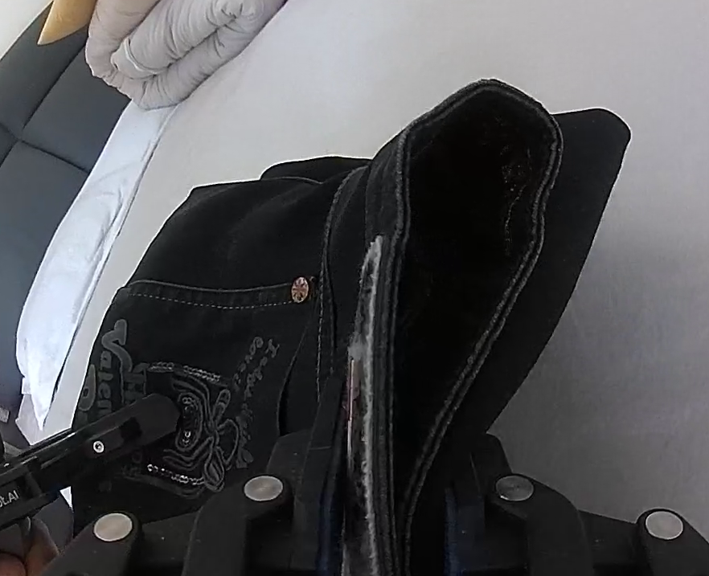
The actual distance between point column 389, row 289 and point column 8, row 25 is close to 225cm.
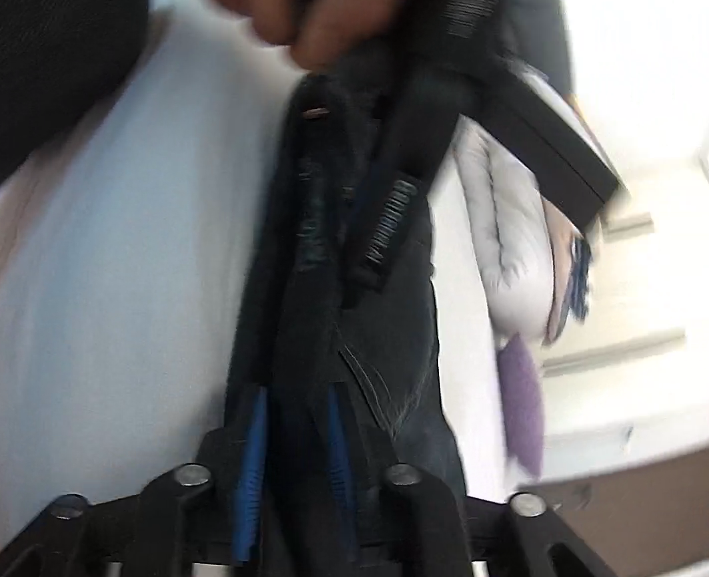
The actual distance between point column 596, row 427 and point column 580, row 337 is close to 72cm.
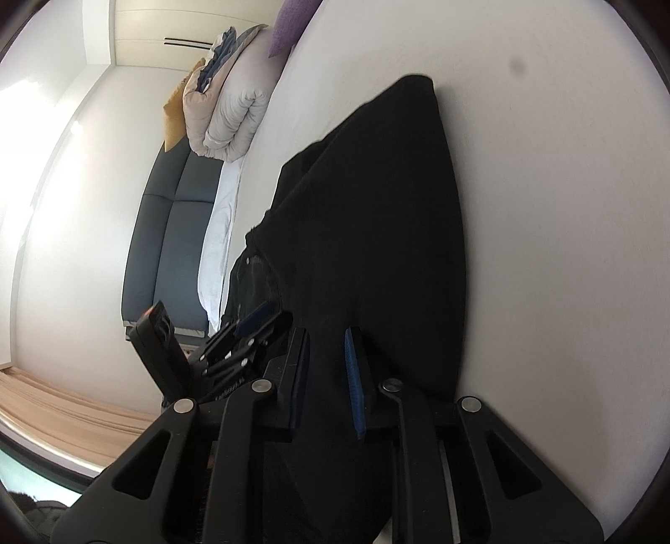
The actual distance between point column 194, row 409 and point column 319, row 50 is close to 49cm.
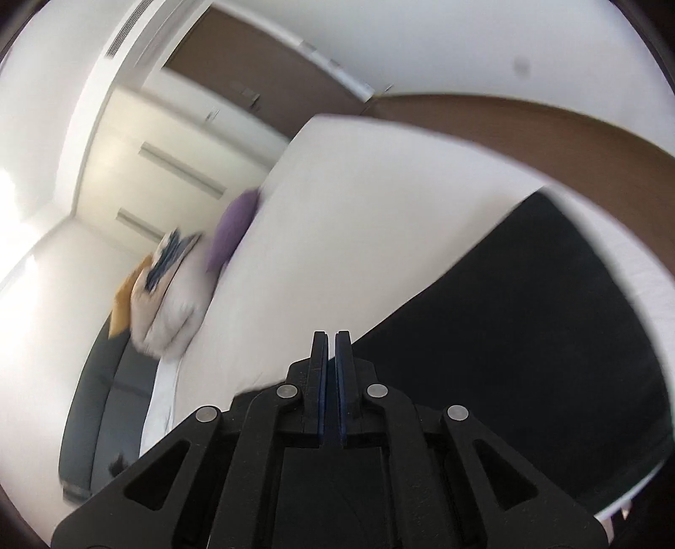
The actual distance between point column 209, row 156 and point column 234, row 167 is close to 26cm.
